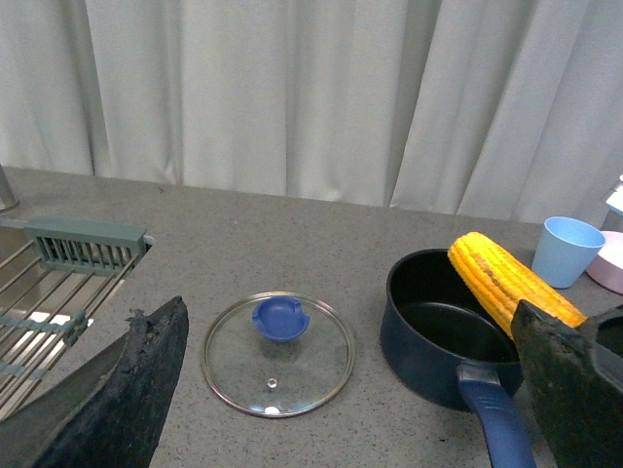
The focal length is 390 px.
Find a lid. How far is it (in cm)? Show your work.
Position in the image: (279, 354)
Edges: (201, 355), (354, 355)
Size in the image = 354 - 201 = 153 px
Physical size ≈ 16.9 cm
Depth = focal length · physical size / size in the image = 390 · 16.9 / 153 = 43.1 cm
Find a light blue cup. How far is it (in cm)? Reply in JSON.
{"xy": [567, 252], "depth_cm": 52.0}
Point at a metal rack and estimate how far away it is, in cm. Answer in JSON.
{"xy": [49, 293], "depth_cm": 60.1}
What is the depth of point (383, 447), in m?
0.351
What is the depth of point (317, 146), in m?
0.691
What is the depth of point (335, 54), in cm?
60.1
